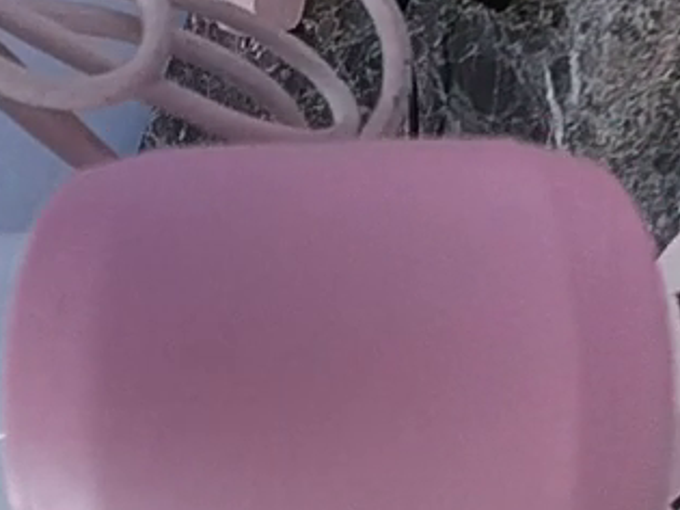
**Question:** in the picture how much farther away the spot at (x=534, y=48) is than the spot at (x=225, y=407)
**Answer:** In this image, the spot at (x=534, y=48) is behind the spot at (x=225, y=407) by roughly 19.4 cm.

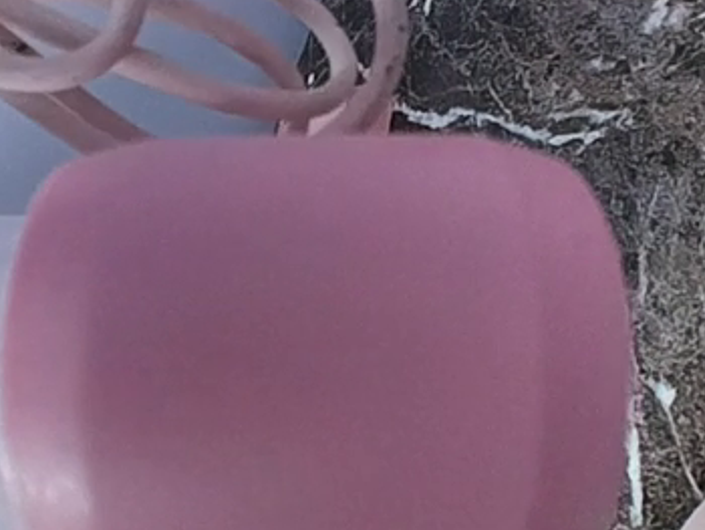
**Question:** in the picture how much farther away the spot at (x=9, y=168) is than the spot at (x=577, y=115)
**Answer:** In this image, the spot at (x=9, y=168) is behind the spot at (x=577, y=115) by roughly 21.3 cm.

